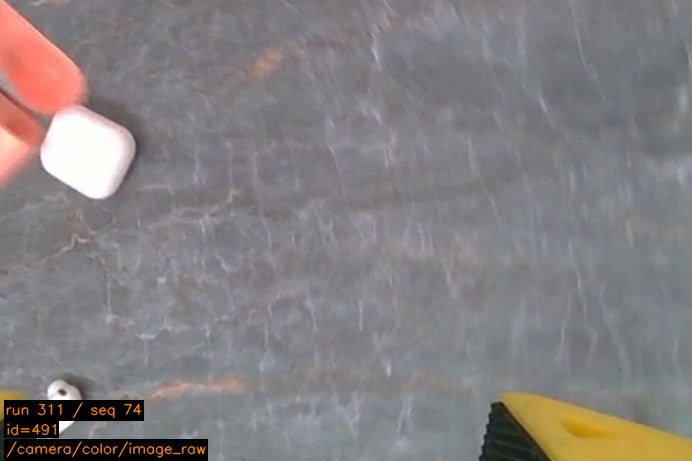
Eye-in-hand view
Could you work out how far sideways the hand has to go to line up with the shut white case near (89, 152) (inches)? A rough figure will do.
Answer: 4 inches left
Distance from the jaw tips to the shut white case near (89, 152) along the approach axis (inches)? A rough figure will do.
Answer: around 11 inches
